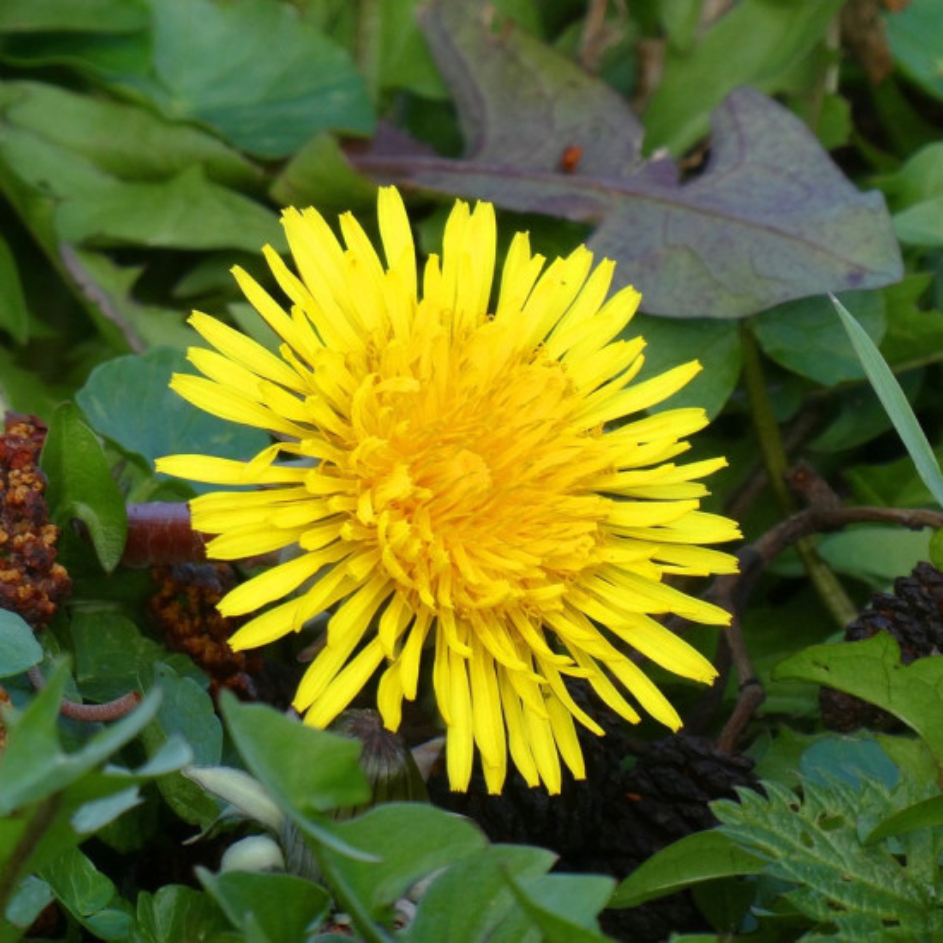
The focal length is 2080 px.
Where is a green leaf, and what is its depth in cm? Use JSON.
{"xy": [158, 410], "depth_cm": 15.0}
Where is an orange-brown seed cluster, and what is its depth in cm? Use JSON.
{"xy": [203, 623], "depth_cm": 14.2}
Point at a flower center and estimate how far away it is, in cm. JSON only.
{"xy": [475, 472], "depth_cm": 13.2}
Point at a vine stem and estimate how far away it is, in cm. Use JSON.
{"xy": [775, 475], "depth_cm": 17.0}
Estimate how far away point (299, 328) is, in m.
0.13
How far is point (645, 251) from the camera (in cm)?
16.9
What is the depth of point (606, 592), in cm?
13.4
